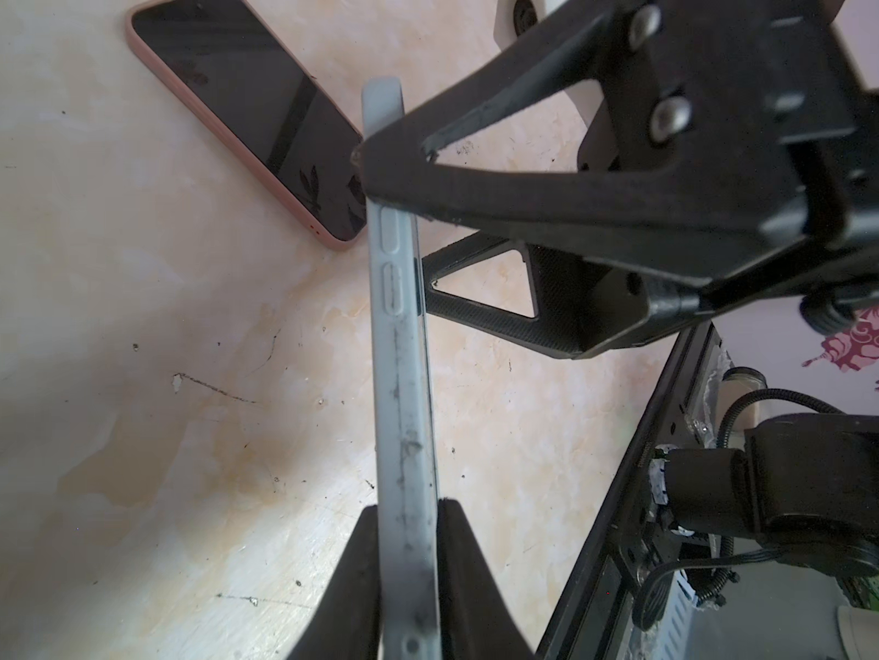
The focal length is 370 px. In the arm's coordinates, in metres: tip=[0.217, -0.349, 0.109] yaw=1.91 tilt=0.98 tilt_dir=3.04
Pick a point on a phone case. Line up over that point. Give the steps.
Phone case: pixel (145, 53)
Where the gripper would land: (291, 503)
Error right in the image ≈ -0.099 m
Error up in the image ≈ 0.192 m
Image right, in the arm's axes = (cos(yaw), sin(yaw)) = (cos(1.91), sin(1.91)) = (-0.333, 0.943)
Image up, in the arm's axes = (-sin(yaw), cos(yaw)) = (-0.943, -0.333)
Move = error right × image right + error up × image up = -0.099 × (-0.333, 0.943) + 0.192 × (-0.943, -0.333) = (-0.148, -0.157) m
Target = tip + move = (0.217, -0.349) + (-0.148, -0.157) = (0.069, -0.506) m
Length of the move = √((-0.148)² + (-0.157)²) = 0.216 m
Lined up already (within 0.02 m)? 0.216 ≥ 0.02, so no
